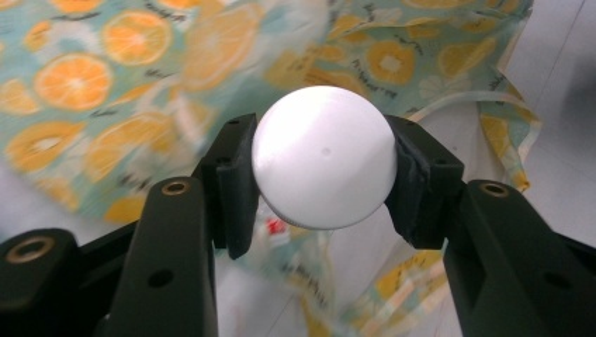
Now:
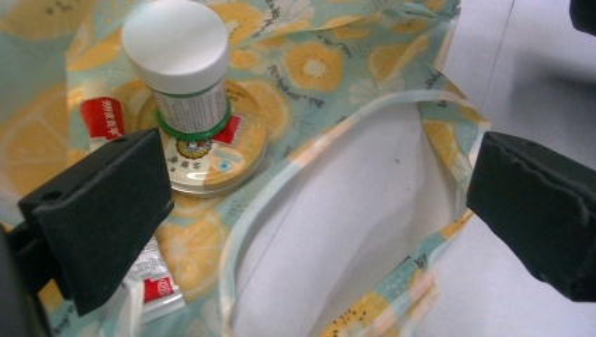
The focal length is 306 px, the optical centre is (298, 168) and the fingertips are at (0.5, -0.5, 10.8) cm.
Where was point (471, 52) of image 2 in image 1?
[532, 53]
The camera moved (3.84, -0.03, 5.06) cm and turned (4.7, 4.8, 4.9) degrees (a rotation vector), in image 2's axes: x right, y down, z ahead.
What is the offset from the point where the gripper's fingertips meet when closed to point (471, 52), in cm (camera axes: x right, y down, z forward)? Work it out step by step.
Match in image 1: (532, 53)
Lens distortion: small
Corrected for the turn = (532, 53) rotated by (-4.7, -4.8, -4.9) degrees = (479, 70)
Disparity in y = 70 − 52 = 18 px
Pixels from centre = 70 − 168 = -98 px
Depth = (focal length × move down − pixels from centre × move ahead) ÷ disparity = (306 × (-0.03) − (-98) × 5.06) ÷ 18 = (-9.18 − (-495.88)) ÷ 18 = 486.7 ÷ 18 = 27.0 cm
Right of the camera ≈ 15.4 cm
Down from the camera ≈ -10.4 cm
Offset = (right, down, depth) − fingertips = (15.4, -10.4, 27.0) − (0.5, -0.5, 10.8) = (14.9, -9.9, 16.2) cm
Would the fingertips close on that exact spot? no
